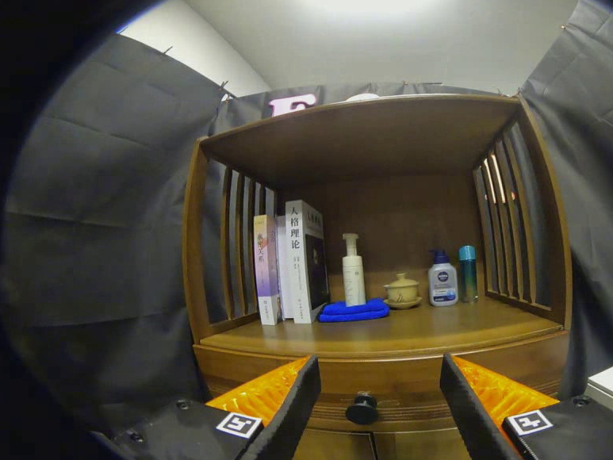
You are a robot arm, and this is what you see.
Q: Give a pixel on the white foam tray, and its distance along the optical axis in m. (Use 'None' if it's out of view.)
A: None
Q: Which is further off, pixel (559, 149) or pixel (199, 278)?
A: Pixel (559, 149).
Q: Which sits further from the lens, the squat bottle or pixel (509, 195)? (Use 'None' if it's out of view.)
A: The squat bottle.
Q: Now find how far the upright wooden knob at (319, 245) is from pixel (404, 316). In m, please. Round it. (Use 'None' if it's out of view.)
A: None
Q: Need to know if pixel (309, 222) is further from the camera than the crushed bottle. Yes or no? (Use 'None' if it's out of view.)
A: None
